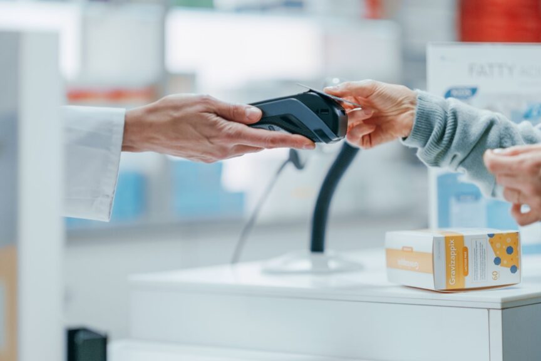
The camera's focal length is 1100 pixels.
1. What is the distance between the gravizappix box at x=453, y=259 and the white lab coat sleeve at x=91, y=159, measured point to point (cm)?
47.0 centimeters or so.
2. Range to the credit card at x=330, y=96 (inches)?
Approximately 54.8 inches.
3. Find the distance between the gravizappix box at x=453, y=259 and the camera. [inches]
The gravizappix box at x=453, y=259 sits about 50.9 inches away.
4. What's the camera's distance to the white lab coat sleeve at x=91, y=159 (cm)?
Somewhere near 138.7 centimeters.
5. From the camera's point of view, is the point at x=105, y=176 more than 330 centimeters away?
No
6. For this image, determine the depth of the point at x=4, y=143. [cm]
The point at x=4, y=143 sits about 104.0 centimeters away.
